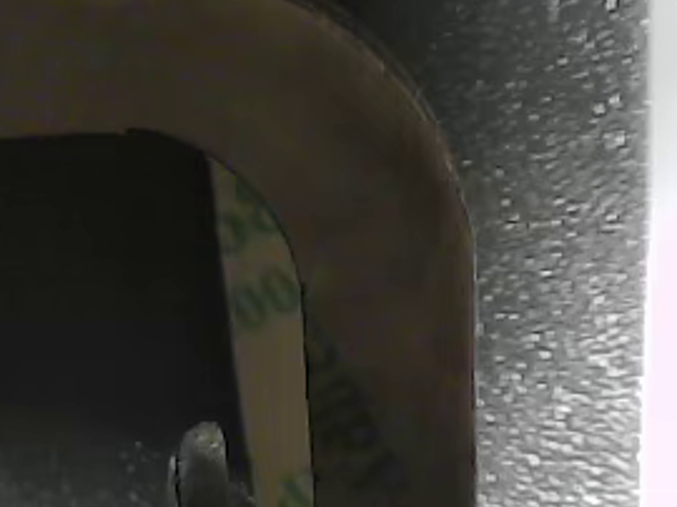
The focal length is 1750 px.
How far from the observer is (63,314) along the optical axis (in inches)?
5.32

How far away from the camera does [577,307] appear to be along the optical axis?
5.36 inches

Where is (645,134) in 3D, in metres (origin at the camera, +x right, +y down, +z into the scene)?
(0.023, -0.009, 0.129)

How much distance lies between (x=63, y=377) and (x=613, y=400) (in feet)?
0.146

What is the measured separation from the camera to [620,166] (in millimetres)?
131

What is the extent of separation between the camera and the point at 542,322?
0.137m

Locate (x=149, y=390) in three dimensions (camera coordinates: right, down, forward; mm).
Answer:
(-15, 11, 138)

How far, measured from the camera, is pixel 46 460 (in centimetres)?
14.2

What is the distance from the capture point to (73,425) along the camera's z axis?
5.52 inches

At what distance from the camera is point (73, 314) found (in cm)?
13.5

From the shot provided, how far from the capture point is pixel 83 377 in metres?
0.138

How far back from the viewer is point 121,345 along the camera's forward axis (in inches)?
5.37

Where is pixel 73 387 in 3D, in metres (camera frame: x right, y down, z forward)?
(-0.022, 0.011, 0.138)
